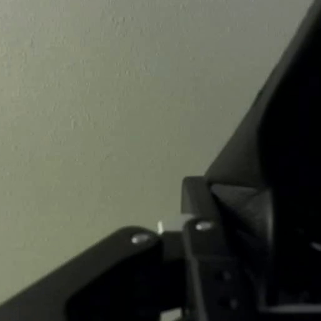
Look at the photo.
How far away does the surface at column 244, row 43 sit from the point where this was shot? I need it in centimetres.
Approximately 77.3 centimetres.
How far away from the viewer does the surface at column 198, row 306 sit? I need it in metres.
Approximately 0.090 metres.
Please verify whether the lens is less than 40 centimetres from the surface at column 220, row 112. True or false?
False.
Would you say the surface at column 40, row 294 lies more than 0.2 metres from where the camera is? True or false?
False.
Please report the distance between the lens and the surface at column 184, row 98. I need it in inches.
Approximately 30.1 inches.
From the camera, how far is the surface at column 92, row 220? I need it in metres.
Approximately 0.755 metres.
